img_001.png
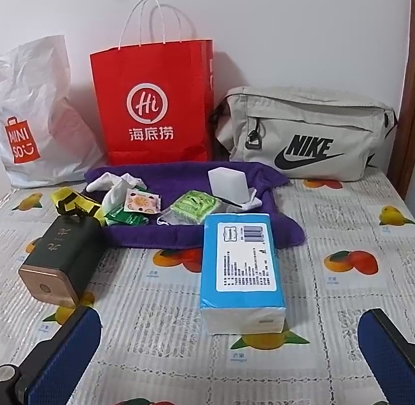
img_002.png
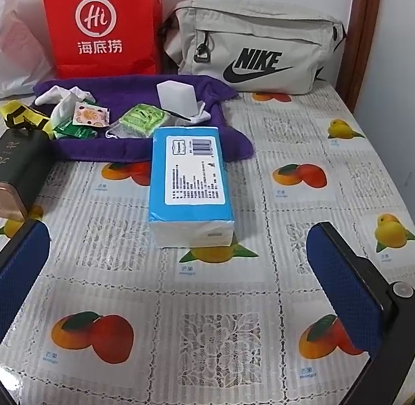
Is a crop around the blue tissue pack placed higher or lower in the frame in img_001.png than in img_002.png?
lower
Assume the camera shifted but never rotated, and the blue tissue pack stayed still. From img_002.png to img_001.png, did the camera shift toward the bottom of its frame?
no
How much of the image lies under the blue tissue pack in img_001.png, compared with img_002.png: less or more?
less
